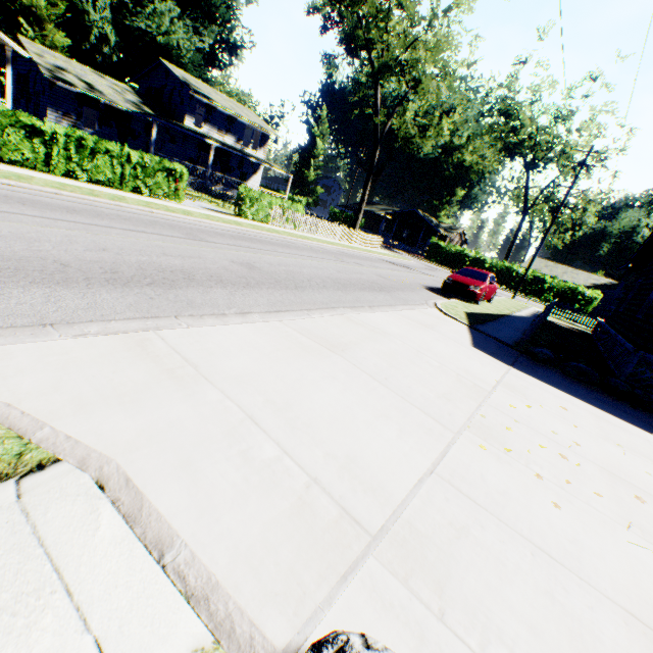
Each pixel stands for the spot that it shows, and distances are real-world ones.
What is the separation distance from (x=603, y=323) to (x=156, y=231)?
21.7 metres

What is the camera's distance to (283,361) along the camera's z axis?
4227mm

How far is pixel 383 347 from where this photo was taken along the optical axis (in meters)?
5.91

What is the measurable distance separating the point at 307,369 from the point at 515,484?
8.56ft

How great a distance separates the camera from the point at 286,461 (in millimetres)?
2676

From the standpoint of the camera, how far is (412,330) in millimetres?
7734

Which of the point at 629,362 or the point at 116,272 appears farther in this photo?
the point at 629,362

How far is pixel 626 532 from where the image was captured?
3.28m

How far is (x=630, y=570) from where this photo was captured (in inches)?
110

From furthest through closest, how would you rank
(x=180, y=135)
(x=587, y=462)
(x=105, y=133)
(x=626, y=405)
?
(x=180, y=135)
(x=105, y=133)
(x=626, y=405)
(x=587, y=462)

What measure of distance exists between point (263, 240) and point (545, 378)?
11.5 metres

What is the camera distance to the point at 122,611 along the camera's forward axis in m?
1.47

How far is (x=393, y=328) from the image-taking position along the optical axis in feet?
24.2

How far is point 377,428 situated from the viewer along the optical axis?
3555 mm

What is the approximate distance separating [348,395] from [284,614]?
240 centimetres

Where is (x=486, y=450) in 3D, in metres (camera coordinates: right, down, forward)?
(1.90, 1.47, 3.88)

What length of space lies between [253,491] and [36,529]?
117cm

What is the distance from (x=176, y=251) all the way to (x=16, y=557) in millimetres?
7285

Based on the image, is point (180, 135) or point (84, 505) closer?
point (84, 505)

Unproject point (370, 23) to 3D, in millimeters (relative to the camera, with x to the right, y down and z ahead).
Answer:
(2891, -19704, 21266)

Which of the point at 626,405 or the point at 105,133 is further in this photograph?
the point at 105,133

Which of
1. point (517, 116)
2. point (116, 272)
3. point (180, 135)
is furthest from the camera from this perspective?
point (517, 116)

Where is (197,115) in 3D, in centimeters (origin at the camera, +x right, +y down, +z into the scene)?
(-1242, -2028, 3142)
